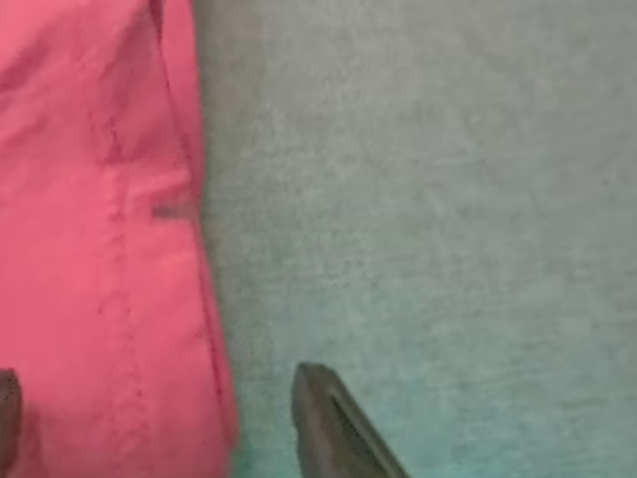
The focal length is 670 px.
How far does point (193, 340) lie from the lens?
0.355 feet

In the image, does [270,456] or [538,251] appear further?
[538,251]

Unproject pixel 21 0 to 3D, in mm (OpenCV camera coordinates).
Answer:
(-78, -64, 175)

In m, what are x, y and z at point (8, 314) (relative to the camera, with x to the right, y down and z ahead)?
(-0.055, 0.013, 0.112)

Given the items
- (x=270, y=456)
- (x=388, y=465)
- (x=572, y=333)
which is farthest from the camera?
(x=572, y=333)

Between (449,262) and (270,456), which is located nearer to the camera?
(270,456)

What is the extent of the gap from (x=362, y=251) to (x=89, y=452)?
6.7 cm

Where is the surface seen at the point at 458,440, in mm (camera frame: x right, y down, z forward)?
(23, 34, 118)

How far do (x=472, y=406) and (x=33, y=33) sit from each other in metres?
0.117

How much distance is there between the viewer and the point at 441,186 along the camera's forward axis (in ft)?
0.497

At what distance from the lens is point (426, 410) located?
0.397ft

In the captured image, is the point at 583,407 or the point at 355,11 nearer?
the point at 583,407

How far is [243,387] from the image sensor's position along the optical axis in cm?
11.9

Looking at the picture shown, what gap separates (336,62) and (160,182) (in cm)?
6.5

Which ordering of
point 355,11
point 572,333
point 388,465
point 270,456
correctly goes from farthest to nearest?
point 355,11 > point 572,333 > point 270,456 > point 388,465

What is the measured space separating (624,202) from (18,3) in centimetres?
15.0

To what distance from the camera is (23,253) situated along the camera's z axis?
4.67 inches

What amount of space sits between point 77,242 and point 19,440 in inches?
1.51

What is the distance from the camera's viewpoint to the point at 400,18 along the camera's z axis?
0.187 m

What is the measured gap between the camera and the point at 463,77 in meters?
0.173

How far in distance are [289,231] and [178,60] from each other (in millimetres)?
45

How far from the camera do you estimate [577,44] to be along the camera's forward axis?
184 mm

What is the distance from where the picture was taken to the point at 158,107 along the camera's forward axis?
0.433ft
